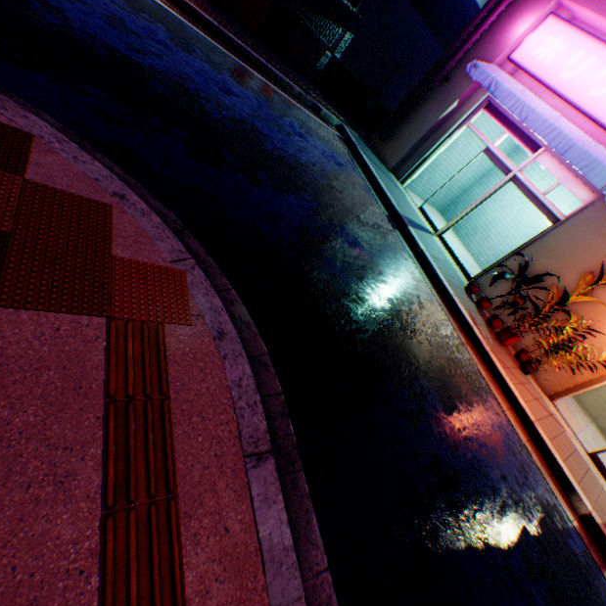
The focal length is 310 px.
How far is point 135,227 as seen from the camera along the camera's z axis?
7.81ft

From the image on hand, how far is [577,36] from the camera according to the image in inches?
287

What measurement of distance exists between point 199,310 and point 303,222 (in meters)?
2.86

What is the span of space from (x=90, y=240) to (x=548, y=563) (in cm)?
576

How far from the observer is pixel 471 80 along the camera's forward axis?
353 inches

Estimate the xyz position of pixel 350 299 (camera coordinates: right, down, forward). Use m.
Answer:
(0.66, -0.05, 4.32)

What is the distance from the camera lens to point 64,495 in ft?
4.32

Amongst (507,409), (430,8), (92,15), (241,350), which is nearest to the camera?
(241,350)

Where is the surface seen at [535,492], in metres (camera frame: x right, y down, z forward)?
(3.33, 2.73, 4.46)

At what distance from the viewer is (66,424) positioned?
1455 mm

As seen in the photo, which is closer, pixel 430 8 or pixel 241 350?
pixel 241 350

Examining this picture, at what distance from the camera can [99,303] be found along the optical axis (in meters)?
1.87

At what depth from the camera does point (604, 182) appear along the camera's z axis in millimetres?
6041

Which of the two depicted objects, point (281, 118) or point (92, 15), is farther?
point (281, 118)

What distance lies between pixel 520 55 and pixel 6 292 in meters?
11.6

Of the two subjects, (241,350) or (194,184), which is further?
(194,184)

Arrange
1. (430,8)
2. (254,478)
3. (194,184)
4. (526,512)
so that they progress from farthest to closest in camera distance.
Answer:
(430,8), (526,512), (194,184), (254,478)

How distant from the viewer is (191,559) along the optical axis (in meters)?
1.46

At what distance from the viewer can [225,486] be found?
1733 mm

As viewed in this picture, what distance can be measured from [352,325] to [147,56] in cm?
495

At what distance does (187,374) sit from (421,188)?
1153 cm

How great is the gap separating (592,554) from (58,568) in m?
6.60

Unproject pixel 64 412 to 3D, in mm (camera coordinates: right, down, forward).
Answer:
(-1123, 517, 1475)
